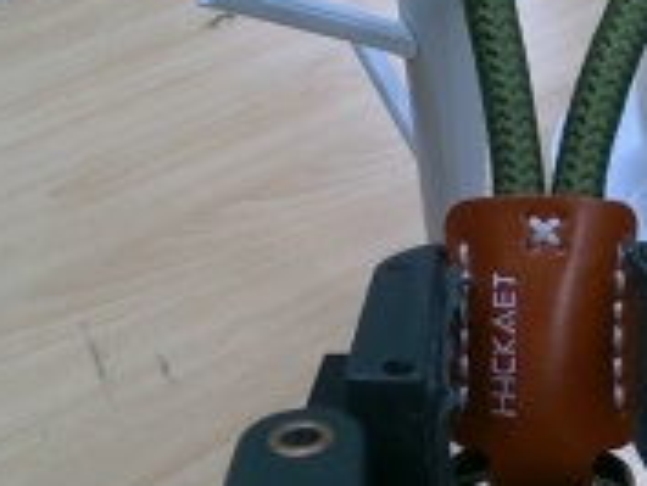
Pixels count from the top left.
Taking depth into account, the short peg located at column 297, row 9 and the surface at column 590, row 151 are eight centimetres apart.
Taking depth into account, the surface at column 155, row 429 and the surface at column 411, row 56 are seventeen centimetres apart.
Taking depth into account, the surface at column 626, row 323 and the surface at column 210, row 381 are twenty-two centimetres apart.
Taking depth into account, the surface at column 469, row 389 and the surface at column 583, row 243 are two centimetres apart.
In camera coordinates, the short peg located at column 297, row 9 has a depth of sixteen centimetres.
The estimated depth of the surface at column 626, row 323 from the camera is nine centimetres.
